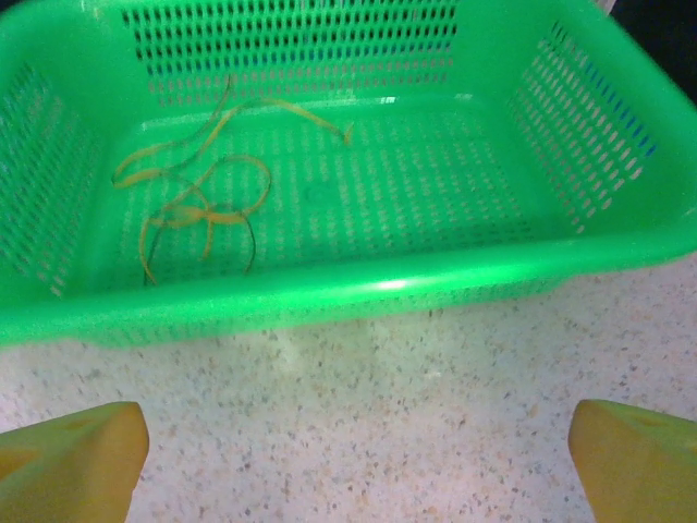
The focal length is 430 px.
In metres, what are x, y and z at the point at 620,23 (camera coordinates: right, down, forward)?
(0.261, -0.234, 0.408)

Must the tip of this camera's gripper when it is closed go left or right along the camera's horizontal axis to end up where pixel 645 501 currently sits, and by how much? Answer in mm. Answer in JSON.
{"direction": "right", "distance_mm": 49}

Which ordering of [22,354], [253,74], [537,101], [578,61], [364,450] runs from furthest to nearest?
[253,74] > [537,101] > [578,61] > [22,354] > [364,450]

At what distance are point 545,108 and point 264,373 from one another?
26.3cm

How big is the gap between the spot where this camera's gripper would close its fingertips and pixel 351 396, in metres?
0.141

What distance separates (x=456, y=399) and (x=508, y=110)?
0.235 metres

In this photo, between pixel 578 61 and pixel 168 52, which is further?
pixel 168 52

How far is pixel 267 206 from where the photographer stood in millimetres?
298

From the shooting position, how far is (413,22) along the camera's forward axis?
0.322m

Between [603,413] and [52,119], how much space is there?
1.075ft

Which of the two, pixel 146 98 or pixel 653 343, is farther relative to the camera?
pixel 146 98

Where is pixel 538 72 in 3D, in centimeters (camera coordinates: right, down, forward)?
(13.7, -14.0, 30.6)

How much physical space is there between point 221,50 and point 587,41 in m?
0.250

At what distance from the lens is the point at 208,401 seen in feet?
0.748

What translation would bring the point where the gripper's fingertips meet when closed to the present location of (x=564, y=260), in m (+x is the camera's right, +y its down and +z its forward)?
(0.080, -0.036, 0.069)

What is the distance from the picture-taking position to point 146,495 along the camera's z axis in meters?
0.203

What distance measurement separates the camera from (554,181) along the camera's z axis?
291 mm

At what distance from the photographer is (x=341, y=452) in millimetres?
214

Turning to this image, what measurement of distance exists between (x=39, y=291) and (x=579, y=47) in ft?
1.146

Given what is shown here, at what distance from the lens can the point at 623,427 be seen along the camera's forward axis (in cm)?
7.7

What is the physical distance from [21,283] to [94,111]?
0.479 ft

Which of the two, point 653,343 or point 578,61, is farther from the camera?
point 578,61

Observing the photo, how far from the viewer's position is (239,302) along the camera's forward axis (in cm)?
15.1

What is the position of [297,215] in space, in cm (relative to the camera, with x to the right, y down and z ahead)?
(-3.6, -3.5, 29.3)

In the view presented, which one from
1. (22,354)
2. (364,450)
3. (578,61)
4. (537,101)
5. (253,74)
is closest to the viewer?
(364,450)

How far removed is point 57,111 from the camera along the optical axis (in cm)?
27.5

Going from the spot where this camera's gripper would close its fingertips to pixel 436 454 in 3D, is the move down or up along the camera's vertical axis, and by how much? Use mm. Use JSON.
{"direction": "down", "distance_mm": 60}
